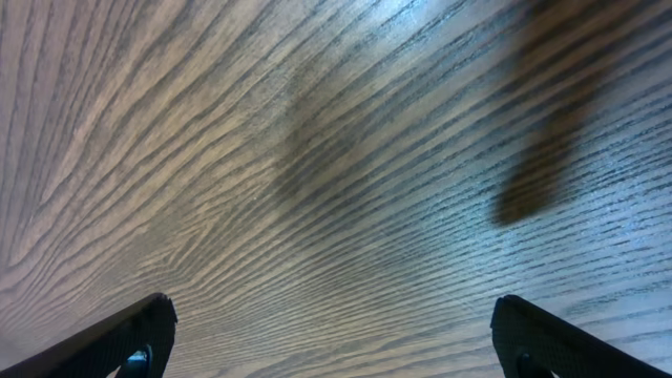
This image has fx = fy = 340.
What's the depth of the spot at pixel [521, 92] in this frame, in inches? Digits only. 3.4
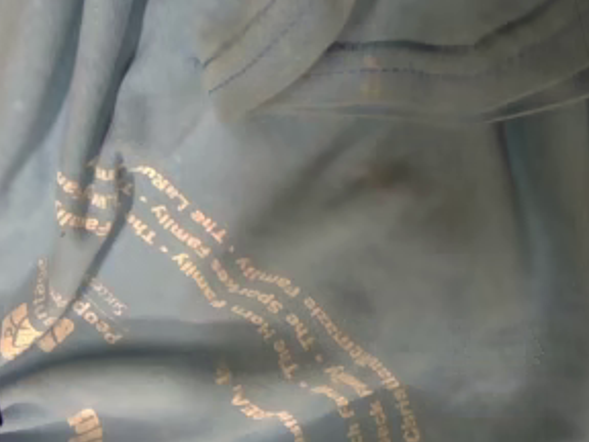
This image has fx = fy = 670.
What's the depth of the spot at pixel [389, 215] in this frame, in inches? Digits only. 7.1
